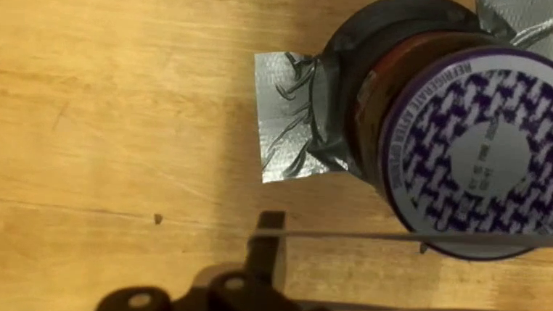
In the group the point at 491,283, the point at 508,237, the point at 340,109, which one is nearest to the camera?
the point at 508,237

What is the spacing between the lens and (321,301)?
0.315 m

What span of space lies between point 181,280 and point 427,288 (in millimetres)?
144

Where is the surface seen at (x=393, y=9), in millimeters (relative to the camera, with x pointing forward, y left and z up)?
(266, -60, 75)

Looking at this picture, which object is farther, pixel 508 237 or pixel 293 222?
pixel 293 222

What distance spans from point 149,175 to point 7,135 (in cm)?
7.6

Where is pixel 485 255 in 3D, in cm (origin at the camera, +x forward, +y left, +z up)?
(18.0, -7.3, -3.5)

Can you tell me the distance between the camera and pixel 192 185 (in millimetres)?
300

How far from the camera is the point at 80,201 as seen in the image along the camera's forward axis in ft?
1.003

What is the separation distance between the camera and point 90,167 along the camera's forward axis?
0.987 feet

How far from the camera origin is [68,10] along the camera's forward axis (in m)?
0.281

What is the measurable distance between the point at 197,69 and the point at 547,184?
0.598 ft

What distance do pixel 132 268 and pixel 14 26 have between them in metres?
0.143

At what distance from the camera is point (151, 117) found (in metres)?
0.292

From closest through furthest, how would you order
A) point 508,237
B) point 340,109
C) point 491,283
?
point 508,237, point 340,109, point 491,283

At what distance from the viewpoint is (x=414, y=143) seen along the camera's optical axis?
17.2 cm

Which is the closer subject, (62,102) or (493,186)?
(493,186)

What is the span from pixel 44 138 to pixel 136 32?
0.253 ft

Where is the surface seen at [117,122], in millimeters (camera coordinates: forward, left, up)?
(294, 84, 17)

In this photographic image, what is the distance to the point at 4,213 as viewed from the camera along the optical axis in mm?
310

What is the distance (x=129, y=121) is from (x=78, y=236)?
74 mm

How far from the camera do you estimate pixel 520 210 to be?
17.3cm

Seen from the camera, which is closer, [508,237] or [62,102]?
[508,237]
